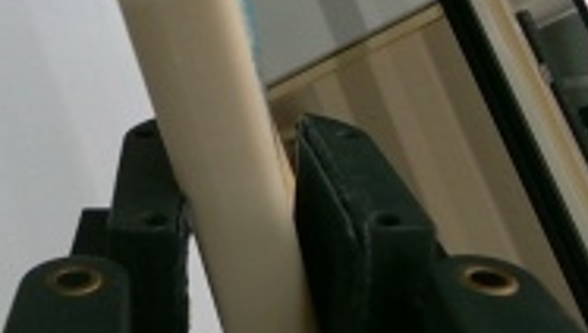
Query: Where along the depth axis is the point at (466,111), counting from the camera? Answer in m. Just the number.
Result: 1.451
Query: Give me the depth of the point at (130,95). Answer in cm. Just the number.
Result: 34.2
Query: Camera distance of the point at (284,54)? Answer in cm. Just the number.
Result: 157.4
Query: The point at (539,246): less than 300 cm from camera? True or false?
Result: True
